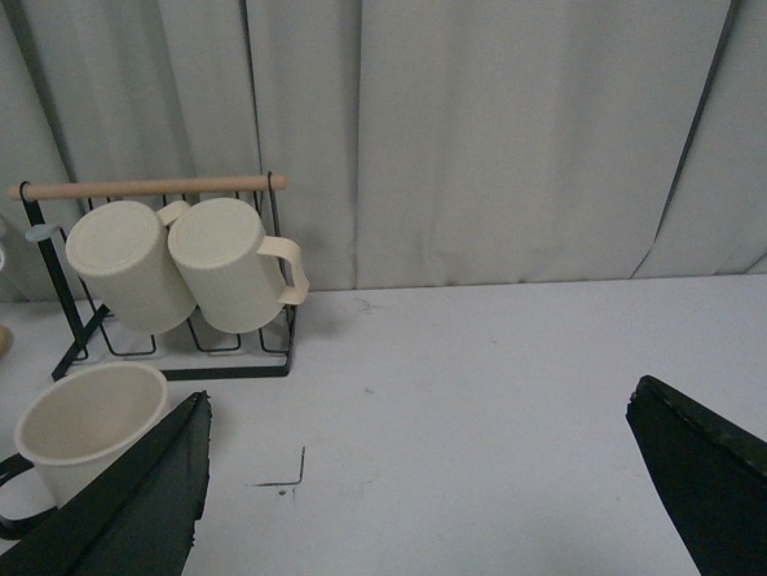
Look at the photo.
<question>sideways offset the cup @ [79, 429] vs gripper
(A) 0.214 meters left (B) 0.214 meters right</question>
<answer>A</answer>
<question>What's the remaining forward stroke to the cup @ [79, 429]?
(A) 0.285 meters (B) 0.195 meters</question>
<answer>B</answer>
